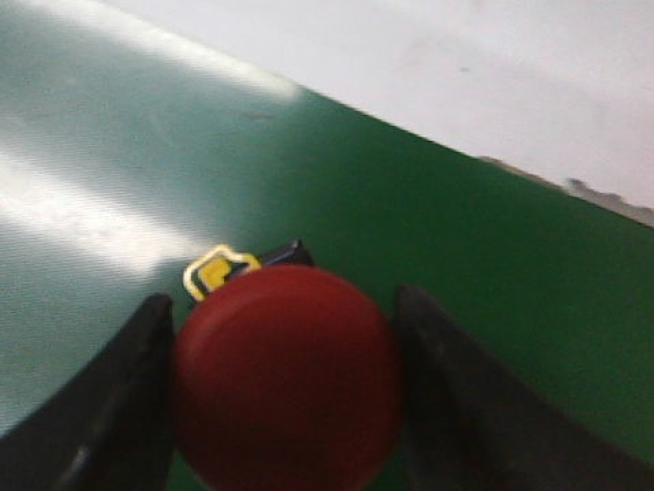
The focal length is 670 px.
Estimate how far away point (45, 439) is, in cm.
7.3
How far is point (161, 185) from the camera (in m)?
0.222
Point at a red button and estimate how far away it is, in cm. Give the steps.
Pixel: (288, 371)
Opposite edges: (171, 385), (400, 385)
Size in pixels = 400 − 171 = 229 px
Real size ≈ 3.3 cm
Distance = focal length × real size / size in pixels = 670 × 3.3 / 229 = 9.7 cm
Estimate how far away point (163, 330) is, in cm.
10.0
